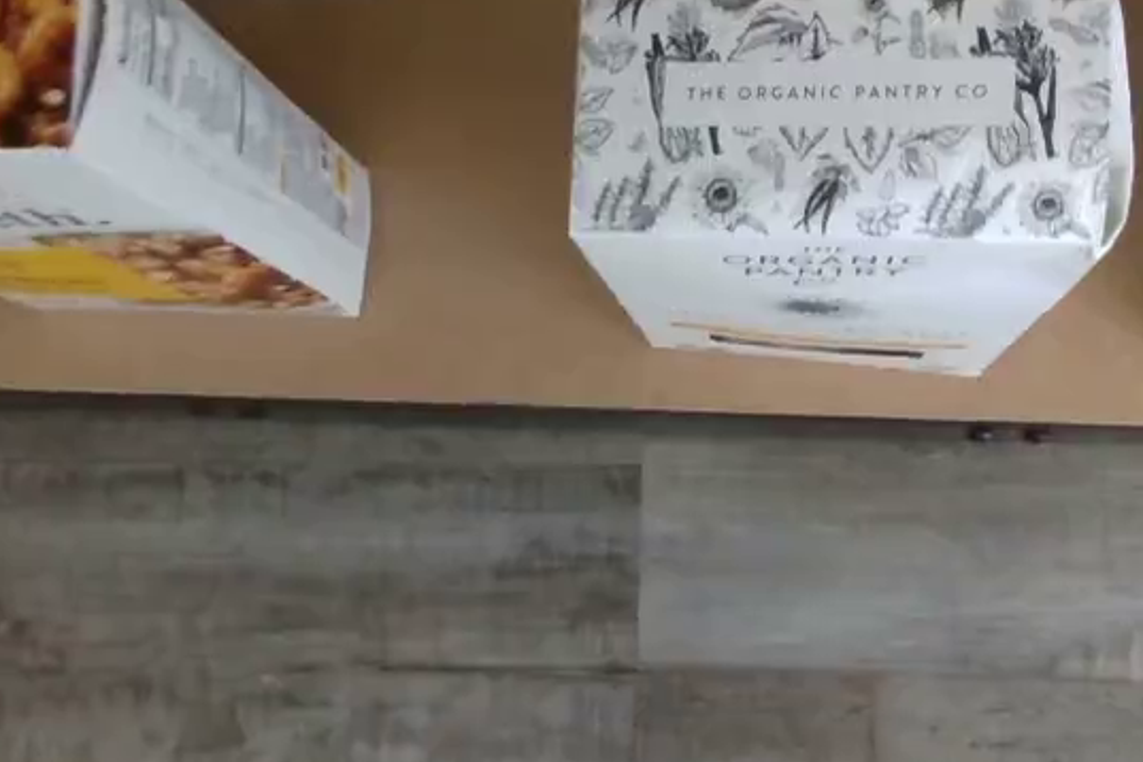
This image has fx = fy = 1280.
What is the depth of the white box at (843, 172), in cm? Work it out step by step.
True span ≈ 12.3 cm
Opposite edges: (575, 163), (1130, 183)
Apparent span = √((1130 − 575)² + (183 − 163)²) = 555 px
Distance from the camera = focal length × true span ÷ apparent span = 1280 × 12.3 ÷ 555 = 28.4 cm
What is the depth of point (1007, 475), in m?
0.523
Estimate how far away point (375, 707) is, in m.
0.546
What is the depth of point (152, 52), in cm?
32.3
